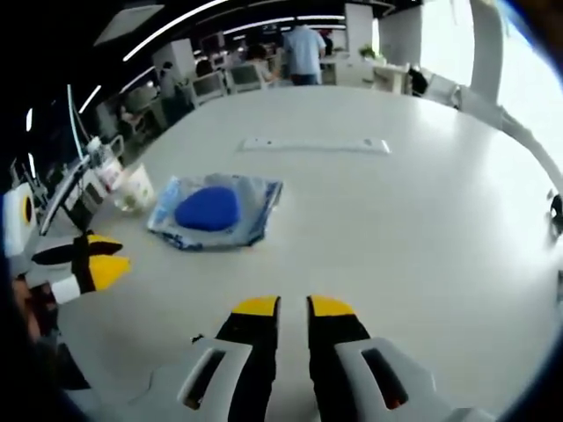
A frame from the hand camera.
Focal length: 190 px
<question>depth of the spot at pixel (x=358, y=192)</question>
<answer>24.6 cm</answer>
<question>Depth of the spot at pixel (x=234, y=107) from the viewer?</question>
<answer>59.2 cm</answer>
<question>Tell me how far into the scene the spot at pixel (x=208, y=99) sits, measured from the camera.</question>
<answer>198.4 cm</answer>
<question>Which is further into the scene, the spot at pixel (x=263, y=222) or the spot at pixel (x=368, y=141)?</question>
<answer>The spot at pixel (x=368, y=141)</answer>
